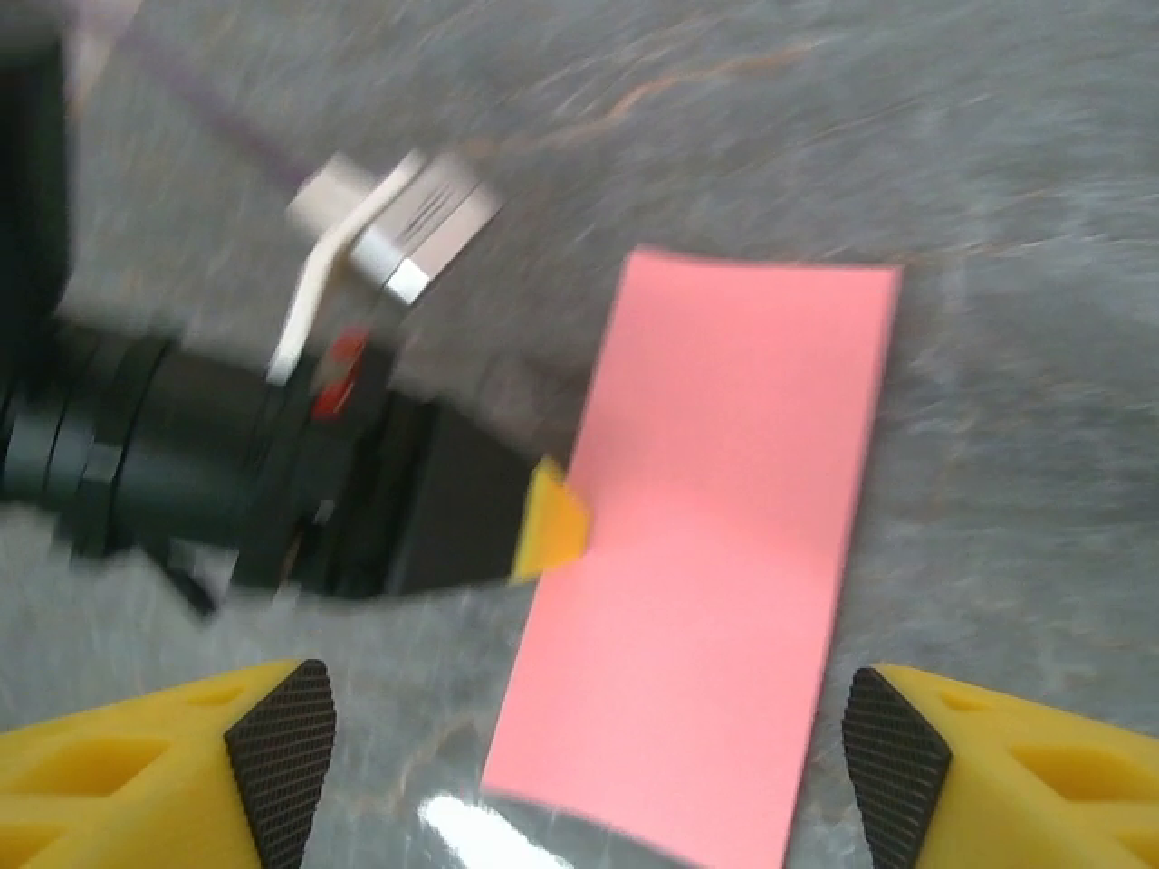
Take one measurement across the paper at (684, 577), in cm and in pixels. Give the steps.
Actual size ≈ 19.0 cm
Edge pixels: (629, 835), (752, 267)
Size in pixels = √((752 − 629)² + (835 − 267)²) = 581 px
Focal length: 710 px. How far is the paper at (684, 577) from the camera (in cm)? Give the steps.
Depth = focal length × actual size / size in pixels = 710 × 19.0 / 581 = 23.2 cm
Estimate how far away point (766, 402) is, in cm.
23.6
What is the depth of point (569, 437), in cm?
27.2
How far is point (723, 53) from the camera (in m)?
0.299
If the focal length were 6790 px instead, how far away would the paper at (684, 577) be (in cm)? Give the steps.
Depth = focal length × actual size / size in pixels = 6790 × 19.0 / 581 = 222.0 cm
